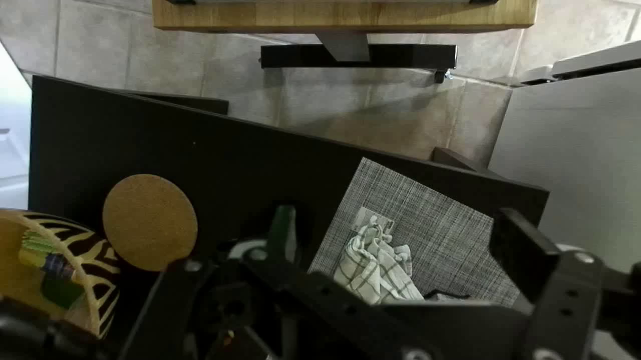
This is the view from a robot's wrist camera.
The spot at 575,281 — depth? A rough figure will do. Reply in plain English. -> In camera coordinates, the spot at 575,281 has a depth of 10 cm.
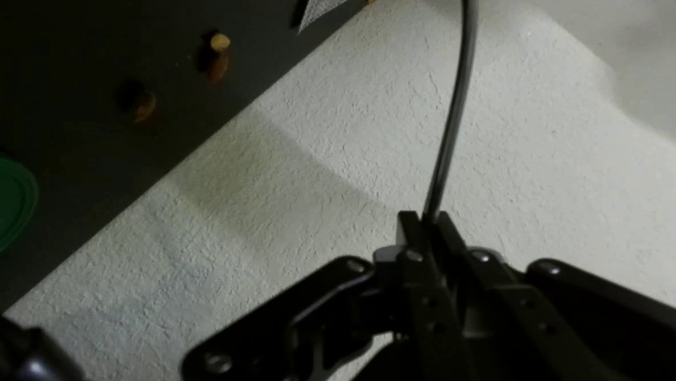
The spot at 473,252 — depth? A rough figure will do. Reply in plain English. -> In camera coordinates, the spot at 473,252 has a depth of 13 cm.
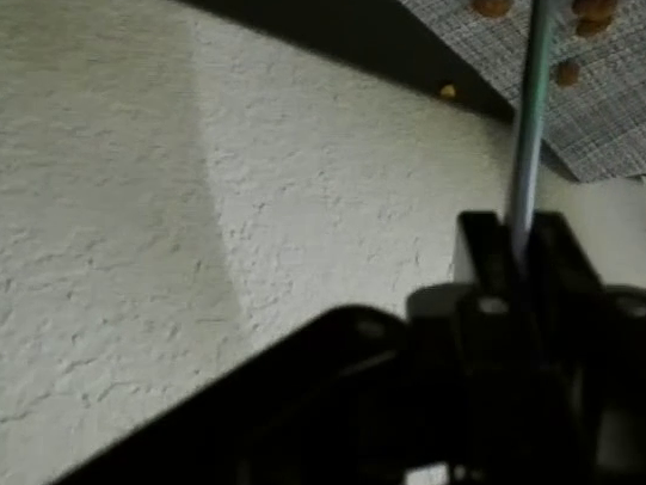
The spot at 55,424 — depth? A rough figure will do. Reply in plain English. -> In camera coordinates, the spot at 55,424 has a depth of 24 cm.
